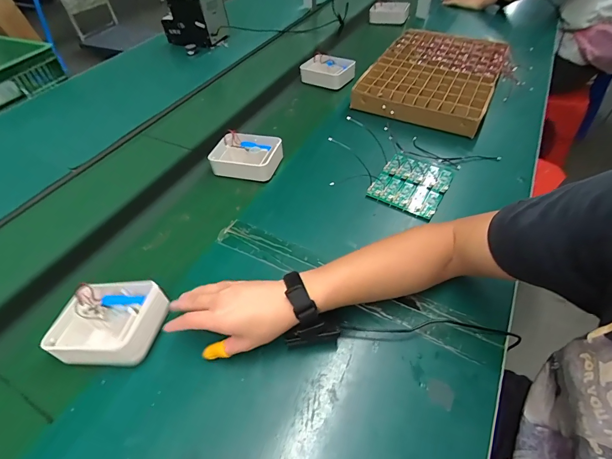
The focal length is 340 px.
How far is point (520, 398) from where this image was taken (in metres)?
0.454

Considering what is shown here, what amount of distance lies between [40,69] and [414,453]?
1346 mm

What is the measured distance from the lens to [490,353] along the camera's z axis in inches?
16.91

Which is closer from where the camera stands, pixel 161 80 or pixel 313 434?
pixel 313 434

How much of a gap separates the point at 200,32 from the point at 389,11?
620mm

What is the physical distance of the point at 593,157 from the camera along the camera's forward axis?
136.3 centimetres

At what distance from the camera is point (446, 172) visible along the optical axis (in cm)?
64.6

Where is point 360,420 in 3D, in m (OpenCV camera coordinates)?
(0.062, 0.217, 0.386)

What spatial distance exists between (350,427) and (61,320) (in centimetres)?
38.7

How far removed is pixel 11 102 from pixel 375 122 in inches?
42.01

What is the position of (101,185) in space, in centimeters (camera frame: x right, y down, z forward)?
(-46.0, -10.0, 76.5)

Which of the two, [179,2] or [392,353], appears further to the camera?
[179,2]

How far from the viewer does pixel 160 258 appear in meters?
0.579

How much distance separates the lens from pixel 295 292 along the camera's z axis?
38.8cm

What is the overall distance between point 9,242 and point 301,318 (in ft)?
2.239

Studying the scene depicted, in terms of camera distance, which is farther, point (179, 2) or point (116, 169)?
point (179, 2)

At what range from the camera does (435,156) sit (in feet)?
2.212

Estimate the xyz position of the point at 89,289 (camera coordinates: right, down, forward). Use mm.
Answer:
(-298, 82, 468)

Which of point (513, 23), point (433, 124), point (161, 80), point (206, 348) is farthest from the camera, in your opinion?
point (513, 23)

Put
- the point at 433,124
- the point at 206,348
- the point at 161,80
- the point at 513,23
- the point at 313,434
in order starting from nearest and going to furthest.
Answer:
1. the point at 313,434
2. the point at 206,348
3. the point at 433,124
4. the point at 161,80
5. the point at 513,23

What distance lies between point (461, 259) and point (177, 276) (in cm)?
44.8

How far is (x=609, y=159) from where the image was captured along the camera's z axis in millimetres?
1364

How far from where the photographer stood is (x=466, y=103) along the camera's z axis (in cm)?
72.3
